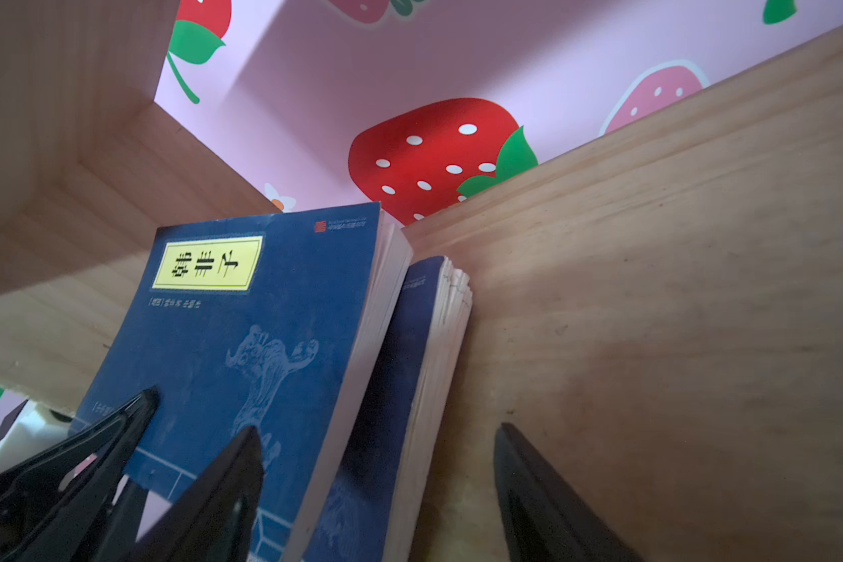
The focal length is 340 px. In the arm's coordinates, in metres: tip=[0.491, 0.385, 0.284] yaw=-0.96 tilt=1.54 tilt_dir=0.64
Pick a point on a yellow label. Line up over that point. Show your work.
Yellow label: at (213, 264)
Spot straight below the gripper: (476, 516)
Gap right in the picture ≈ -0.074 m
Gap up in the picture ≈ 0.109 m
Picture right, in the arm's axes = (cos(yaw), sin(yaw)) = (cos(-0.96), sin(-0.96)) = (0.574, -0.819)
Picture up, in the arm's axes = (-sin(yaw), cos(yaw)) = (0.819, 0.574)
Move = gap right * picture right + gap up * picture up = -0.074 * (0.574, -0.819) + 0.109 * (0.819, 0.574) = (0.047, 0.123) m
New position = tip + move = (0.491, 0.385) + (0.047, 0.123) = (0.538, 0.508) m
Distance to move = sqrt(0.047^2 + 0.123^2) = 0.132 m
Lined up before the move (within 0.02 m)? 0.132 >= 0.02, so no
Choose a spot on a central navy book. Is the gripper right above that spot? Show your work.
Central navy book: at (253, 327)
Spot straight below the gripper: (476, 516)
Gap right in the picture ≈ -0.054 m
Gap up in the picture ≈ 0.067 m
Picture right, in the arm's axes = (cos(yaw), sin(yaw)) = (cos(-0.96), sin(-0.96)) = (0.574, -0.819)
Picture up, in the arm's axes = (-sin(yaw), cos(yaw)) = (0.819, 0.574)
Move = gap right * picture right + gap up * picture up = -0.054 * (0.574, -0.819) + 0.067 * (0.819, 0.574) = (0.024, 0.083) m
New position = tip + move = (0.491, 0.385) + (0.024, 0.083) = (0.515, 0.468) m
Distance to move = sqrt(0.024^2 + 0.083^2) = 0.086 m
Lined up (within 0.02 m)? 0.086 >= 0.02, so no
